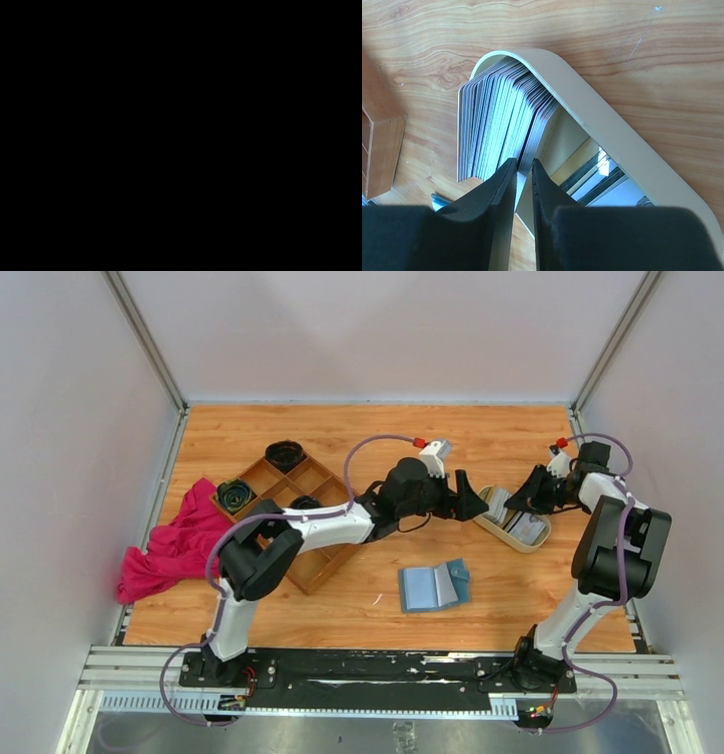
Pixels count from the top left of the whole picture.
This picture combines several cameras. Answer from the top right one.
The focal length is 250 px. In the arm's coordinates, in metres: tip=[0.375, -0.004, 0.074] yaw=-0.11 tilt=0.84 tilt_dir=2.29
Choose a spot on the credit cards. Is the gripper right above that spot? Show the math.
Credit cards: pixel (493, 121)
Spot straight below the gripper: (566, 141)
Offset right in the image ≈ -0.017 m
Offset up in the image ≈ 0.025 m
Image right, in the arm's axes = (cos(yaw), sin(yaw)) = (cos(-0.11), sin(-0.11)) = (0.994, -0.110)
Image up, in the arm's axes = (-sin(yaw), cos(yaw)) = (0.110, 0.994)
Move = offset right × image right + offset up × image up = -0.017 × (0.994, -0.110) + 0.025 × (0.110, 0.994) = (-0.014, 0.027) m
Target = tip + move = (0.375, -0.004) + (-0.014, 0.027) = (0.361, 0.023) m
Distance to move = √((-0.014)² + 0.027²) = 0.030 m
Lined up (within 0.02 m)? 0.030 ≥ 0.02, so no
